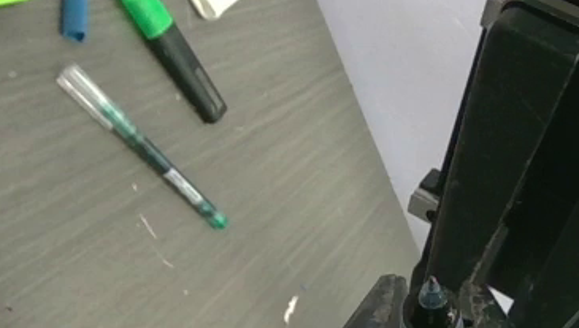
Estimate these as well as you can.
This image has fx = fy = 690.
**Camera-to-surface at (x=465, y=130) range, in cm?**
16.2 cm

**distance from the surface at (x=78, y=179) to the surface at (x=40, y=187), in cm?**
2.6 cm

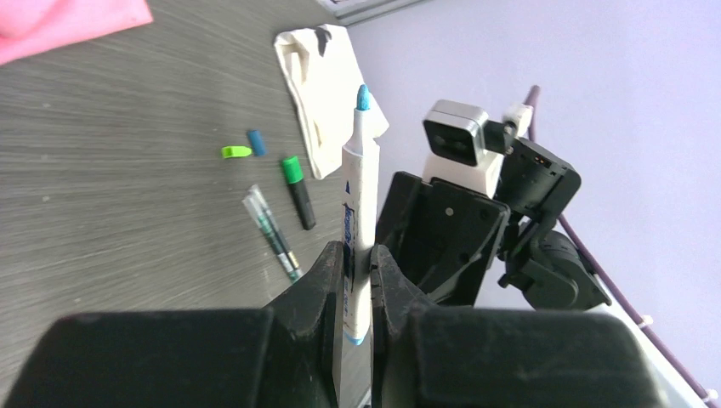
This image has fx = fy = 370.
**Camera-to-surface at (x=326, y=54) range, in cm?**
60.1 cm

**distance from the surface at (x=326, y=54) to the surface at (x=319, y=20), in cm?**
11.2 cm

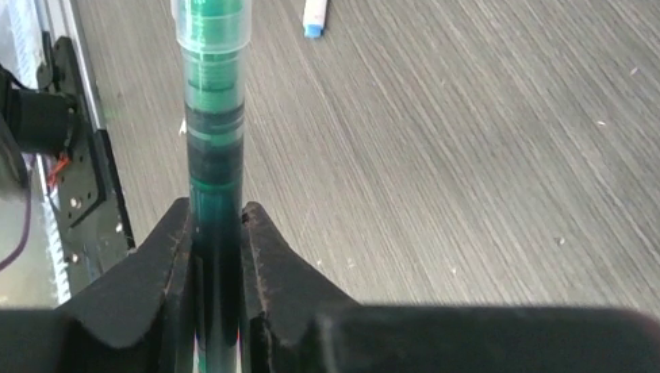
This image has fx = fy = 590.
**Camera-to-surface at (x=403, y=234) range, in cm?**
33.0 cm

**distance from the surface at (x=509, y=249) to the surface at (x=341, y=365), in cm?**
27.3 cm

